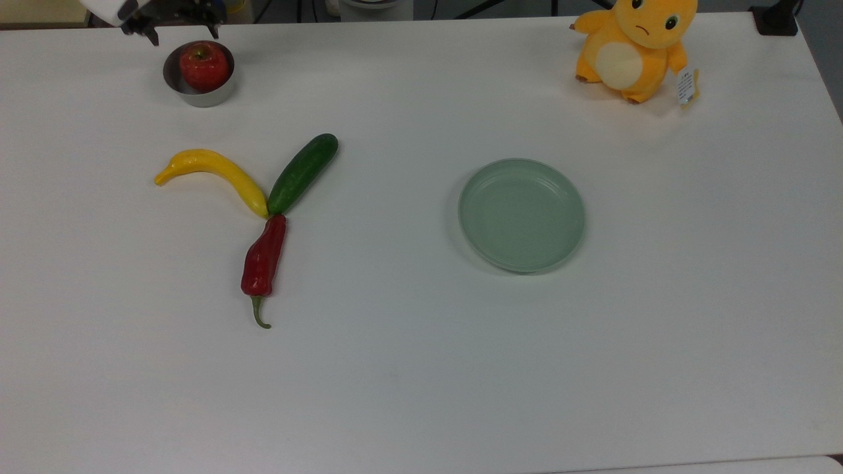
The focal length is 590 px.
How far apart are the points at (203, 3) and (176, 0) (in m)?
0.054
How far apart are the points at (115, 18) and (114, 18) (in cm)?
0.1
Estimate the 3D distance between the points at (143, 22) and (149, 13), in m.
0.096
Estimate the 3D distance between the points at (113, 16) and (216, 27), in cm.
19.8
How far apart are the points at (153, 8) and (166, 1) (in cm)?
2.2
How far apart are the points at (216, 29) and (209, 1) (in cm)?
7.9
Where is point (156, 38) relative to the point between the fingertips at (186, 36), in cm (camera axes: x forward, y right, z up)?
-1.1, -4.3, -0.7
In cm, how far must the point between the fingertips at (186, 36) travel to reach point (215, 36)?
4.8
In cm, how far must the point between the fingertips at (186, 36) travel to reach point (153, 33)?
4.8
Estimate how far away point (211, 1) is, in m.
0.838
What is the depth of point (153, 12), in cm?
79.6
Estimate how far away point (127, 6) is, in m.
0.734
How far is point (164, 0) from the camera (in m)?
0.780
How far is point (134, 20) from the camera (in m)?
0.876
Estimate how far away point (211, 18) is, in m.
0.887
